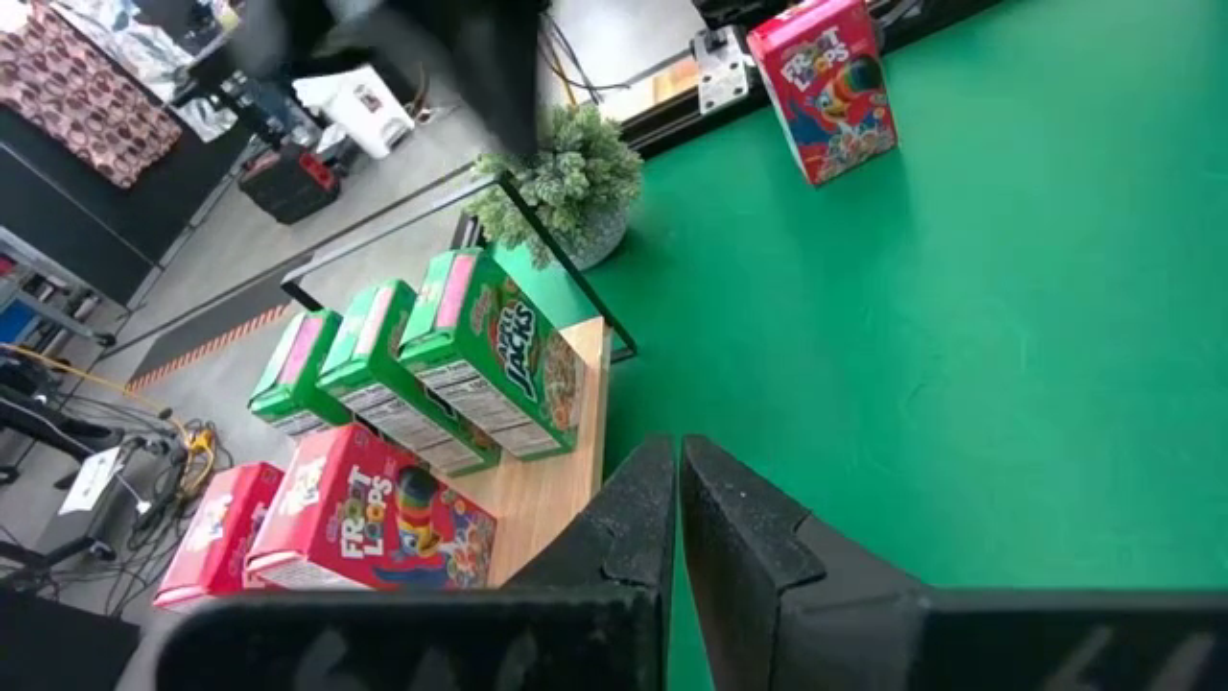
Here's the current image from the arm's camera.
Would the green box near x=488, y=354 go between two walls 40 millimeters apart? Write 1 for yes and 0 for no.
0
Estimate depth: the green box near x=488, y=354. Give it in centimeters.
About 34 centimeters from the camera.
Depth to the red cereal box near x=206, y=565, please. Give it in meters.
Roughly 0.30 meters from the viewpoint.
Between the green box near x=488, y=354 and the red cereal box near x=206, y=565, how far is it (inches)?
Roughly 7 inches in a straight line.
